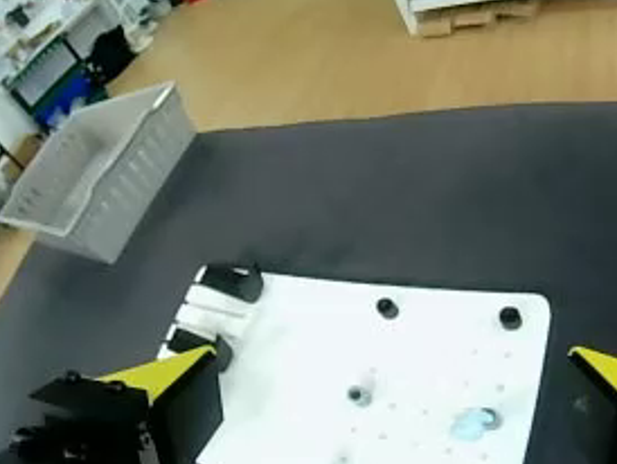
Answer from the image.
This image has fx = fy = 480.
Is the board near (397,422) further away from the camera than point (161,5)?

No

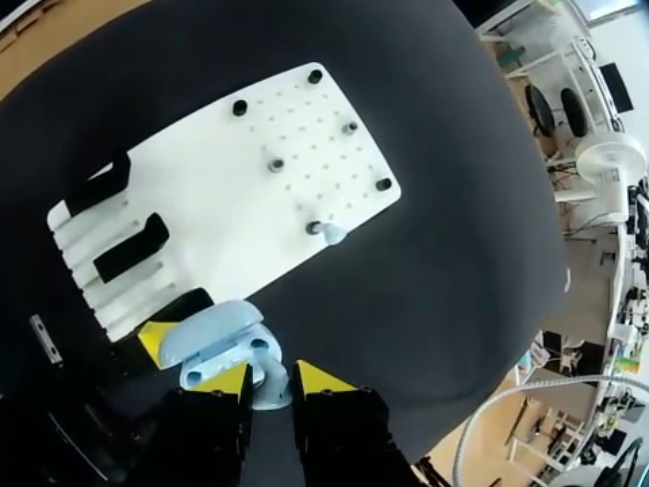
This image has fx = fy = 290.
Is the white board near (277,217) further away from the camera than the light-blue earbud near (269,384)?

Yes

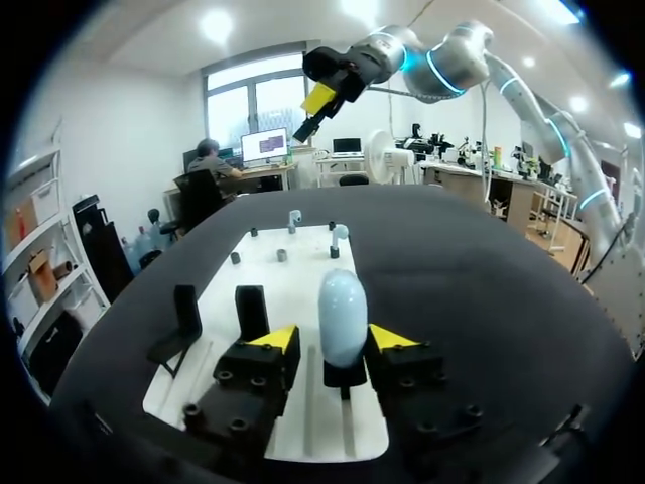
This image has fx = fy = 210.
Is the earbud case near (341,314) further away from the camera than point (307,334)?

No

